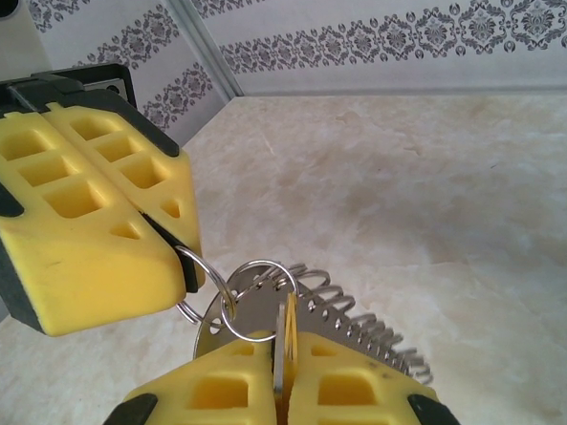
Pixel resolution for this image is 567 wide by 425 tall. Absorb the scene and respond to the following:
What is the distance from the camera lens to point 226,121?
79.5 centimetres

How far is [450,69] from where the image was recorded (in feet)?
1.738

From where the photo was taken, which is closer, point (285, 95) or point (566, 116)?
point (566, 116)

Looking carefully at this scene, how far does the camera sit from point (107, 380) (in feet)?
1.425

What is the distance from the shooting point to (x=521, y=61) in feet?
1.518

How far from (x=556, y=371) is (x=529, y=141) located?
0.247 m

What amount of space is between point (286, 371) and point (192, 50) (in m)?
0.876

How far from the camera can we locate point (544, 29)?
16.66 inches

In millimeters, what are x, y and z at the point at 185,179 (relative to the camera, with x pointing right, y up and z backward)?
(-27, 9, -104)

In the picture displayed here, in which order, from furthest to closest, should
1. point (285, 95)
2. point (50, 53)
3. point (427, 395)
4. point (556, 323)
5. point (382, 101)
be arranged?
point (285, 95), point (50, 53), point (382, 101), point (556, 323), point (427, 395)

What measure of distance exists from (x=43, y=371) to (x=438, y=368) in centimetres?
49.5

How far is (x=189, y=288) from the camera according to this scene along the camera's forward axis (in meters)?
0.091

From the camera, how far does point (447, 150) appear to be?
1.462 ft

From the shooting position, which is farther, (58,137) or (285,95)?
(285,95)

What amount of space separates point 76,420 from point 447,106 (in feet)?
1.941

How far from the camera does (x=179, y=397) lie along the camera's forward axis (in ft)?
0.206

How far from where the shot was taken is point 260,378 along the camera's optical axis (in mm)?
69

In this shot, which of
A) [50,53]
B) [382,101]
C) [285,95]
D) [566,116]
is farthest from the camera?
[285,95]

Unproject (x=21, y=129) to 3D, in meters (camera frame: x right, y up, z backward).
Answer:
(-0.068, 0.022, -0.096)

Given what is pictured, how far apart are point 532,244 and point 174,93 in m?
0.736

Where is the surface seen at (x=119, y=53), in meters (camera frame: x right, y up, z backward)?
(-0.321, 0.312, -0.727)

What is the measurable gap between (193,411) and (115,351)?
0.468m
